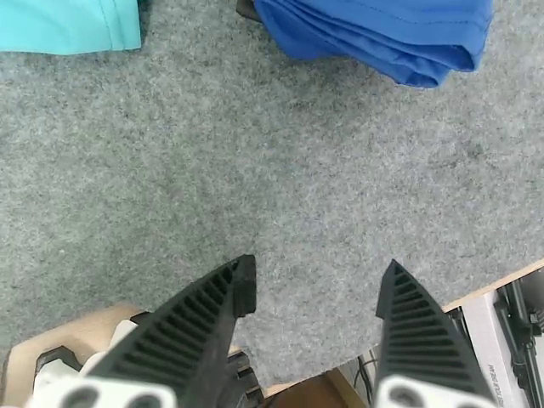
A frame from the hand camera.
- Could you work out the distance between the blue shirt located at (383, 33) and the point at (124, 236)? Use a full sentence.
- The vector from the blue shirt located at (383, 33) to the point at (124, 236) has a length of 18.3 cm.
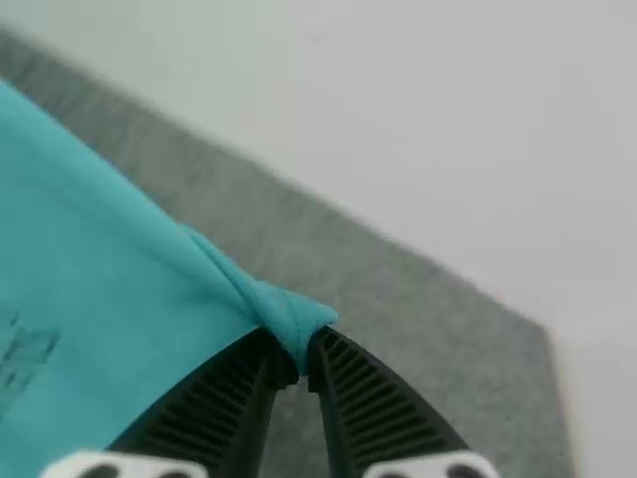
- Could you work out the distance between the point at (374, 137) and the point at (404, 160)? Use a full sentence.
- The vector from the point at (374, 137) to the point at (404, 160) has a length of 3.4 cm.
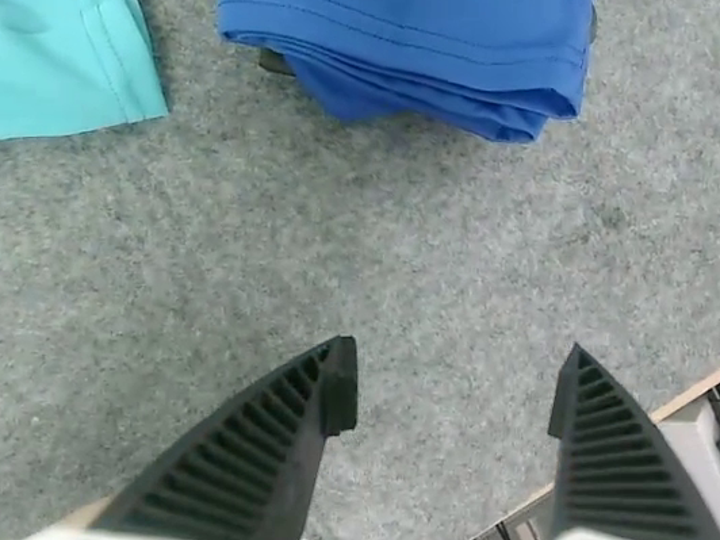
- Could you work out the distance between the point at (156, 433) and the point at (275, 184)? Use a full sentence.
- The vector from the point at (156, 433) to the point at (275, 184) has a length of 11.7 cm.
